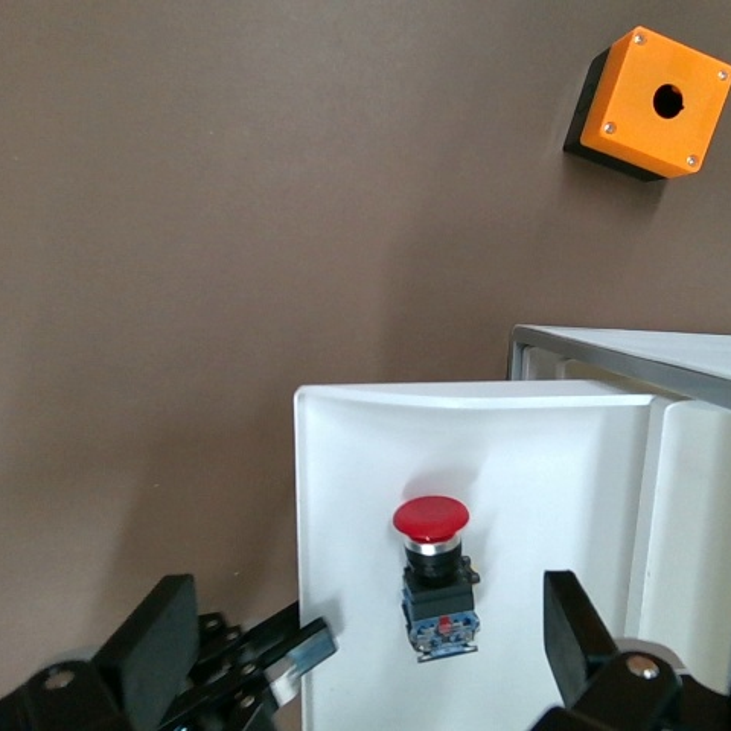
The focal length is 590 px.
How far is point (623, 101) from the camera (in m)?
0.377
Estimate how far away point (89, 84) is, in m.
0.384
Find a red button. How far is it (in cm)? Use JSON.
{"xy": [430, 518], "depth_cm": 28.4}
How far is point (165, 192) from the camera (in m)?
0.404
